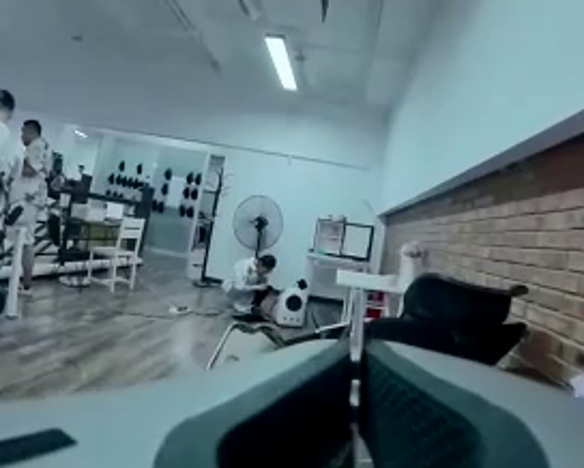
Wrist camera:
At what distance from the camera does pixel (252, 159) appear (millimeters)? 4734
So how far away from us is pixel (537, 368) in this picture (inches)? 29.5
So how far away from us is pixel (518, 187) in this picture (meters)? 0.977
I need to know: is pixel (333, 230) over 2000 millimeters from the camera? yes
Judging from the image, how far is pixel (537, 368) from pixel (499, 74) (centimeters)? 99.9
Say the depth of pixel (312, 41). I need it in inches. 128.0
